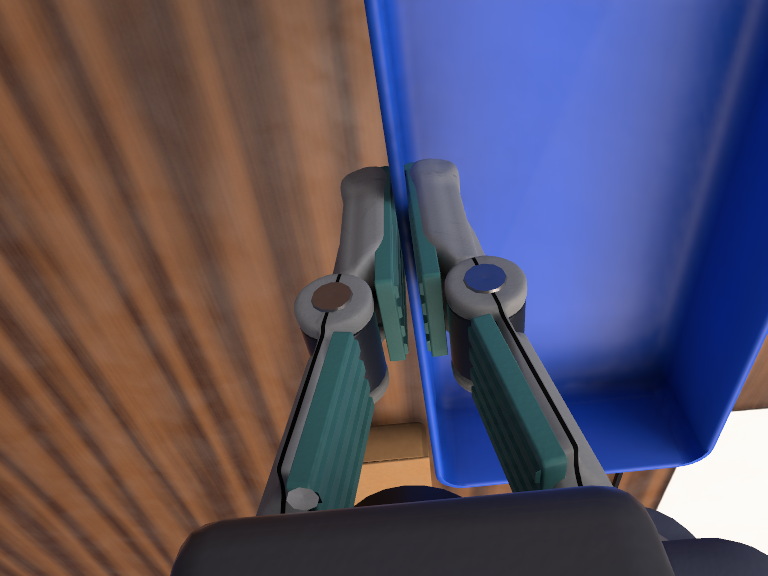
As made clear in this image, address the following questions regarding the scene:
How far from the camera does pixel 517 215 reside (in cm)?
17.5

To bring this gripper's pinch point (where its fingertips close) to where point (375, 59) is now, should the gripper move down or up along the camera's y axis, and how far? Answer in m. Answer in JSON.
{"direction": "up", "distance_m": 0.030}

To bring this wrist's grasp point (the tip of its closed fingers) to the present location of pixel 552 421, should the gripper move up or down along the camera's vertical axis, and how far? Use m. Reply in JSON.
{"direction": "down", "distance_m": 0.032}

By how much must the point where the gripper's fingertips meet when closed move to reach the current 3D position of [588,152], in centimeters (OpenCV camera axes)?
(5.4, -2.7, 2.5)

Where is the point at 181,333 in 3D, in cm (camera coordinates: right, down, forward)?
(-18.4, 4.1, 50.3)

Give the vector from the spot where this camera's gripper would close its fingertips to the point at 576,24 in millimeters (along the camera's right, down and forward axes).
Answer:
(42, -52, 2)

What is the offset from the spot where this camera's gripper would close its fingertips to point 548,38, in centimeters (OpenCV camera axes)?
(3.6, -5.0, 0.4)

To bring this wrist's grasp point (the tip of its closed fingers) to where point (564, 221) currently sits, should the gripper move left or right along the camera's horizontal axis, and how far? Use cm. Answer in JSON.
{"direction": "right", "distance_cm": 5.2}

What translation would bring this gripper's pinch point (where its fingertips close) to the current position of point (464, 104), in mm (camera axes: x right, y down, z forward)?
(16, -37, 14)

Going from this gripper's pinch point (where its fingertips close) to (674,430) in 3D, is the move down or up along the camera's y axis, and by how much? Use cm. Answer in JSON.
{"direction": "down", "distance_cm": 6.8}

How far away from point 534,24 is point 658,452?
15.9 centimetres

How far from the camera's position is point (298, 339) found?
0.514m

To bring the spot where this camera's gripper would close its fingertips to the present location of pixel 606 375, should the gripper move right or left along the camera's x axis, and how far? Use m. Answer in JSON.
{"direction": "right", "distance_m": 0.087}

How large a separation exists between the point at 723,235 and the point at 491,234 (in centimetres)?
7.0

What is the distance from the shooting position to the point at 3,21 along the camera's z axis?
0.325 metres

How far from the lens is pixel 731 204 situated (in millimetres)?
163

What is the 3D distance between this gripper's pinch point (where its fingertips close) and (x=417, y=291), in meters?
0.016

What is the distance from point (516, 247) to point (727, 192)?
6.3cm

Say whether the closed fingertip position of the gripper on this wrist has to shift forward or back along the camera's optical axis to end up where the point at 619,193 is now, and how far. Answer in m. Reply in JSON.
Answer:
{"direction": "forward", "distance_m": 0.035}

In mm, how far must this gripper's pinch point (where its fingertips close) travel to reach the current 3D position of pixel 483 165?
43
